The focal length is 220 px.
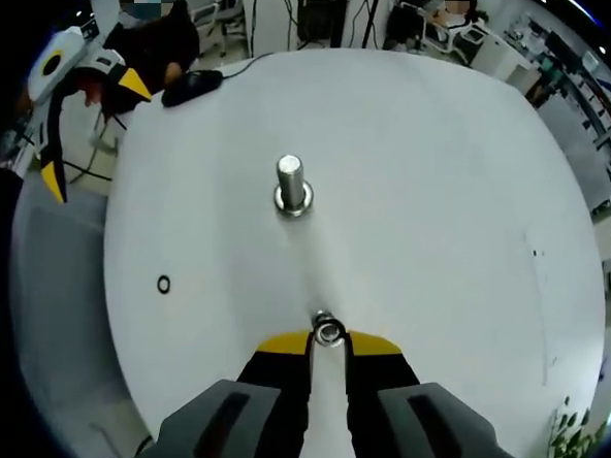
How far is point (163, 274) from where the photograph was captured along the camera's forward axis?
0.186m

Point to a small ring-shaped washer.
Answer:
(325, 327)

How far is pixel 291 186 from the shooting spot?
6.27 inches

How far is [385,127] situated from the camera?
24.6 cm

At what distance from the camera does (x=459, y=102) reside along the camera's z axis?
284mm

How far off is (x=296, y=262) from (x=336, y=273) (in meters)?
0.037

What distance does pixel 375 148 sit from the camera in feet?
0.765

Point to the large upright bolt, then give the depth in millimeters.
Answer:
[293, 186], 160 millimeters

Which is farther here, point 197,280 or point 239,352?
point 197,280

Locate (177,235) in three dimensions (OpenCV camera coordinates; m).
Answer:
(-0.133, 0.006, 0.199)

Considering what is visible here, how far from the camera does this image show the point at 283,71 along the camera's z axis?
28.8 centimetres

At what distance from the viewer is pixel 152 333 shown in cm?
16.5

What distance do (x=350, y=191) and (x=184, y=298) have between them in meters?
0.194

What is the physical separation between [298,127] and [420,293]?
8.88 inches

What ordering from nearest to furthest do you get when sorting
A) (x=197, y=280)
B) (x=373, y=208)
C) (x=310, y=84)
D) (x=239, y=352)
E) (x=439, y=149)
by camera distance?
(x=239, y=352), (x=197, y=280), (x=373, y=208), (x=439, y=149), (x=310, y=84)

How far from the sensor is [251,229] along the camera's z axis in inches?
7.91

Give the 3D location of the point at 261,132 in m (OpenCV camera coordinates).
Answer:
(-0.053, -0.115, 0.241)

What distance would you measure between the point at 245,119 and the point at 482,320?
14.64 inches

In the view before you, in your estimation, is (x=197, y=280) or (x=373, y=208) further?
(x=373, y=208)
